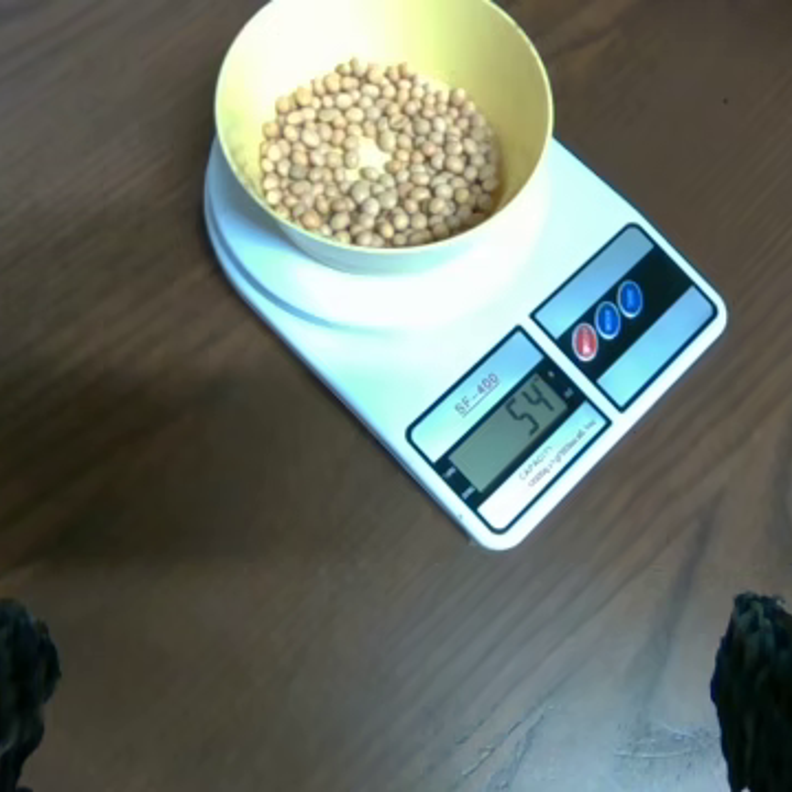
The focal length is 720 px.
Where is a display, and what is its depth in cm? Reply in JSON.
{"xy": [520, 421], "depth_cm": 28.6}
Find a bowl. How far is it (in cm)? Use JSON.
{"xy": [452, 36], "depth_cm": 28.2}
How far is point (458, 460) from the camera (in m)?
0.28
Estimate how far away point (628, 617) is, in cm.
28.1
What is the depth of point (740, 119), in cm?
35.8
